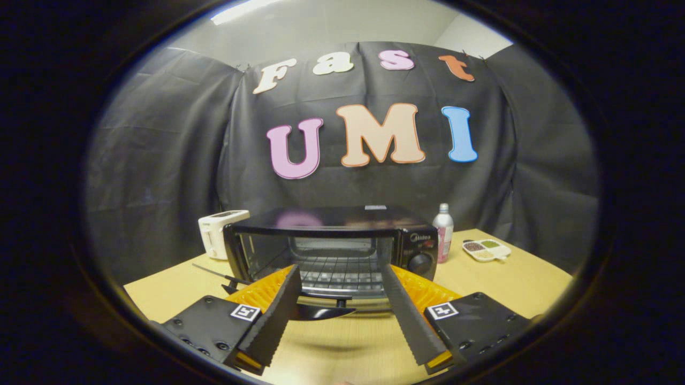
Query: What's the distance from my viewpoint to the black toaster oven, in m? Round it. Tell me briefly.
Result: Looks like 0.21 meters.
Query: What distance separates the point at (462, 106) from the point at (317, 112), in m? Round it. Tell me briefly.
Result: 0.70 meters
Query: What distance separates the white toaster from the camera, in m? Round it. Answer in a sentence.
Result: The depth is 0.43 meters.
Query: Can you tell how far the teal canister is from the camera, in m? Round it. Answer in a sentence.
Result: I can't spot any teal canister.
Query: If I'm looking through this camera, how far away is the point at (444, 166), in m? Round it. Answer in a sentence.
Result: Its depth is about 0.64 meters.
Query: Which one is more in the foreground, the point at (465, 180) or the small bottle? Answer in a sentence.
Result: The nearer one is the small bottle.
